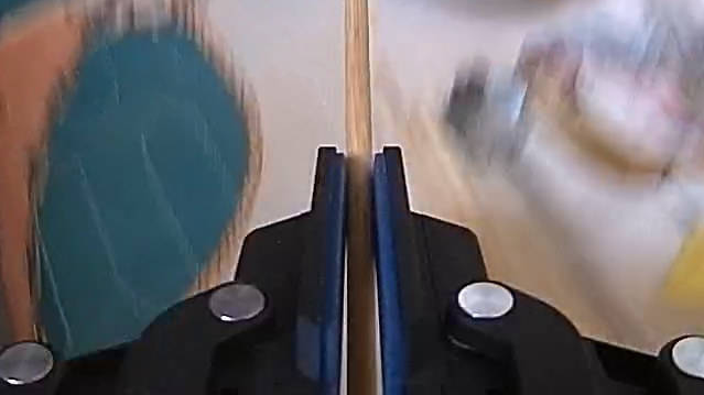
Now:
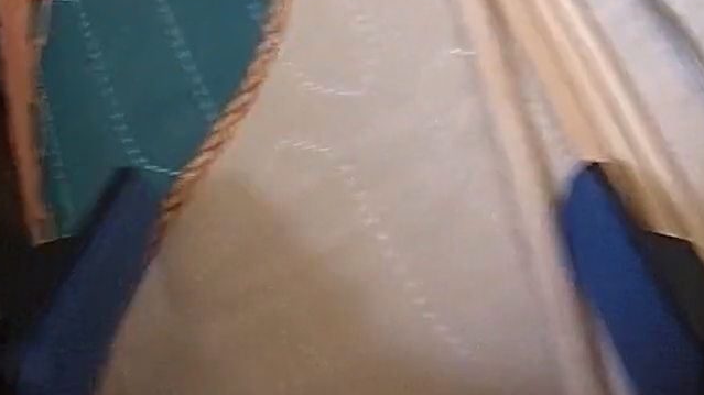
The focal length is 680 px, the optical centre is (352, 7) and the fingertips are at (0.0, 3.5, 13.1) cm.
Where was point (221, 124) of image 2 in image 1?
[202, 279]
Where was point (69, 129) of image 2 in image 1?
[68, 274]
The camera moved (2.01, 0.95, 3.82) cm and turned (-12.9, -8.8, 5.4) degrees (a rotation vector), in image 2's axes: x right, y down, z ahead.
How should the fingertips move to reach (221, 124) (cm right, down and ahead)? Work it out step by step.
Same point in image 1: (202, 279)
Lens distortion: large, but it mostly cancels out here
Without the rotation = (202, 279) rotated by (12.9, 8.8, -5.4) degrees = (332, 117)
Parallax in x = 332 - 221 = 111 px
Pixels from centre = 332 - 352 = -20 px
Depth = (focal length * move right - pixels from centre * move ahead) / parallax = (680 * 2.01 - (-20) * 3.82) / 111 = (1366.8 - (-76.4)) / 111 = 1443.2 / 111 = 13.0 cm
Right of the camera = (x - centre x) * depth / focal length = (221 - 352) * 13.0 / 680 = -2.5 cm
Down from the camera = (y - centre y) * depth / focal length = (124 - 7) * 13.0 / 680 = 2.2 cm
Offset = (right, down, depth) - fingertips = (-2.5, 2.2, 13.0) - (0.0, 3.5, 13.1) = (-2.5, -1.3, -0.1) cm
Between the fingers? maybe
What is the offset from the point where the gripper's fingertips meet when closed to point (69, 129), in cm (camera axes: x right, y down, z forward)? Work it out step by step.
Same point in image 1: (68, 274)
Lens distortion: large, but it mostly cancels out here
Without the rotation = (68, 274) rotated by (12.9, 8.8, -5.4) degrees = (214, 119)
Parallax in x = 214 - 69 = 145 px
Pixels from centre = 214 - 352 = -138 px
Depth = (focal length * move right - pixels from centre * move ahead) / parallax = (680 * 2.01 - (-138) * 3.82) / 145 = (1366.8 - (-527.16)) / 145 = 1893.96 / 145 = 13.1 cm
Right of the camera ≈ -5.9 cm
Down from the camera ≈ 2.5 cm
Offset = (right, down, depth) - fingertips = (-5.9, 2.5, 13.1) - (0.0, 3.5, 13.1) = (-5.9, -1.0, 0.0) cm
Between the fingers? no
